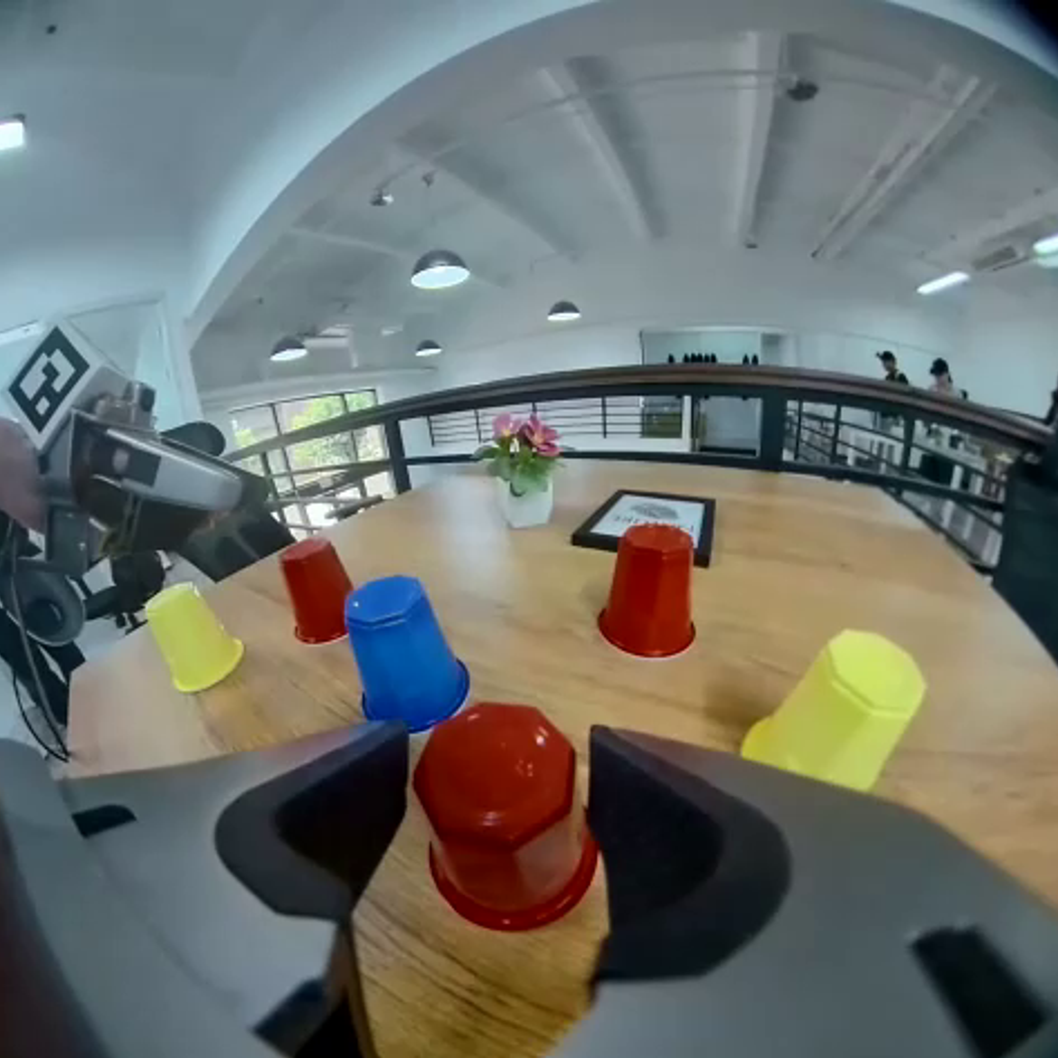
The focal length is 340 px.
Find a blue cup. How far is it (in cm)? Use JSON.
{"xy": [403, 652], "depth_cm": 17.5}
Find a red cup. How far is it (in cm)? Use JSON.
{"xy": [508, 808], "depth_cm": 7.6}
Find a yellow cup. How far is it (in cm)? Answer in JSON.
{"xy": [193, 631], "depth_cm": 22.1}
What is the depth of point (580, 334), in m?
4.97
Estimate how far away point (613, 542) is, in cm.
36.6
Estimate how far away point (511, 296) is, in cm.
478.4
